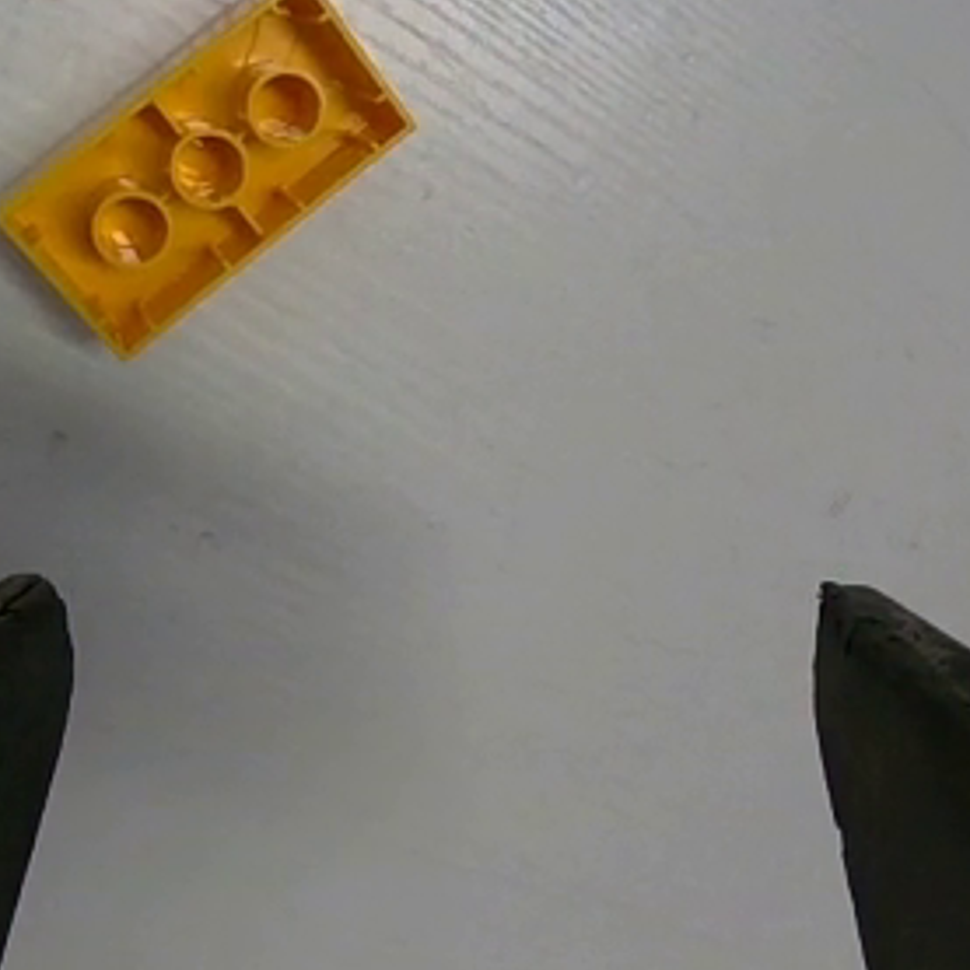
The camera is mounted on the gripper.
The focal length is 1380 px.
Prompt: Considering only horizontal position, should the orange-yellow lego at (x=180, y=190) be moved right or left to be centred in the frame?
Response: right

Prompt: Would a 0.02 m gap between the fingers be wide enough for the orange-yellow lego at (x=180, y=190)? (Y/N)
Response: N

